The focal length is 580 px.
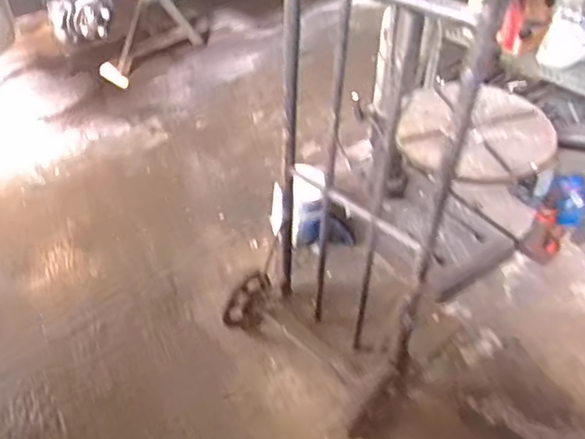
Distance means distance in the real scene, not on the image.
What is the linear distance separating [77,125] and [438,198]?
5.726 feet

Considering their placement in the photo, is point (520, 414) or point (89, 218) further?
point (89, 218)

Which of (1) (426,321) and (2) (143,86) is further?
(2) (143,86)

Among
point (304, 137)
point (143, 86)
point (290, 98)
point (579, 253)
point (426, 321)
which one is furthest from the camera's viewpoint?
point (143, 86)

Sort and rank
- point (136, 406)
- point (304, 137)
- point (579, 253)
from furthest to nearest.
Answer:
point (304, 137) > point (579, 253) > point (136, 406)

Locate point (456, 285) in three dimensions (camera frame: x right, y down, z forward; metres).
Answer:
(0.465, 0.188, 1.771)

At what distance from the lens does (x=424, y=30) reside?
1.599 metres

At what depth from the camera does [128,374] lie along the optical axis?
1.558 metres

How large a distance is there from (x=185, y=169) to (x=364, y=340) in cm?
95.1

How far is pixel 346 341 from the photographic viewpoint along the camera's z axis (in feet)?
5.456

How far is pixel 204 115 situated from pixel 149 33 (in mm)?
519

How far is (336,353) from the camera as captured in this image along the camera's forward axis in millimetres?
1637

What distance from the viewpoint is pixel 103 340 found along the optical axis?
1.636 m

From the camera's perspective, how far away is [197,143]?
2.340 m

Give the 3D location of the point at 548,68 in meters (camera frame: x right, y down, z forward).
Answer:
(0.714, -0.428, 1.727)

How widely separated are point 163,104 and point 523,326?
1.598 m

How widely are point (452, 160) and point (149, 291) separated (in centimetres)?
106.2

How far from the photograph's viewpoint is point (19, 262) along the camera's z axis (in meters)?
1.845

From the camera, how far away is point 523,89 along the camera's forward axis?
7.996 ft

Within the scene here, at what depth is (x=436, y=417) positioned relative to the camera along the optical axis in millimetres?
1489

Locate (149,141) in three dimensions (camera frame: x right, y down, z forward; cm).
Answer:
(-56.9, -30.9, 225.7)

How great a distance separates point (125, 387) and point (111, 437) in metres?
0.132

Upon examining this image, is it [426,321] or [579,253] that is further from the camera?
[579,253]
